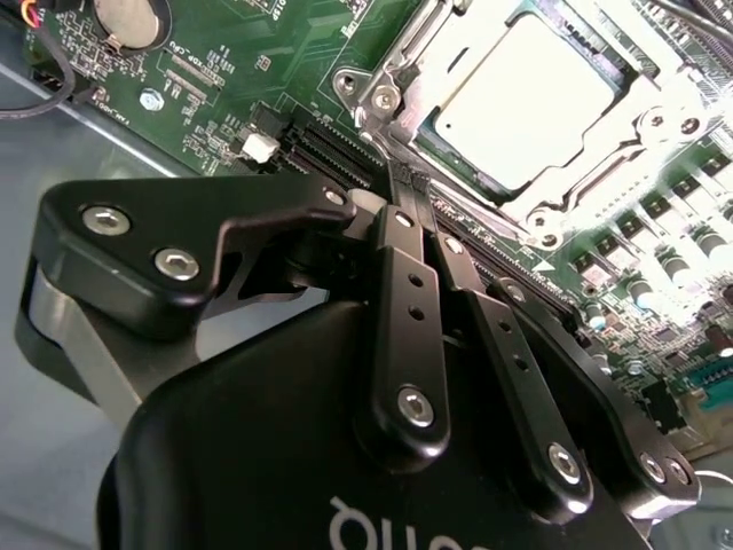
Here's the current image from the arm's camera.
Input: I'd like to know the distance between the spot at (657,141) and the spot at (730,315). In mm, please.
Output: 95
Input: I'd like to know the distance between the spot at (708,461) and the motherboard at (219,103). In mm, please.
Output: 249
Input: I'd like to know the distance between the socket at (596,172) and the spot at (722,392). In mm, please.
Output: 130
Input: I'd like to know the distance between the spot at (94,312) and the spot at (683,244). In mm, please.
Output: 193
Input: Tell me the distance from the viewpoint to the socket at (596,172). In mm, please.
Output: 153
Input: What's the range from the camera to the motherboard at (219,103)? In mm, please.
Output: 159
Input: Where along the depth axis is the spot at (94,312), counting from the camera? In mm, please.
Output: 73
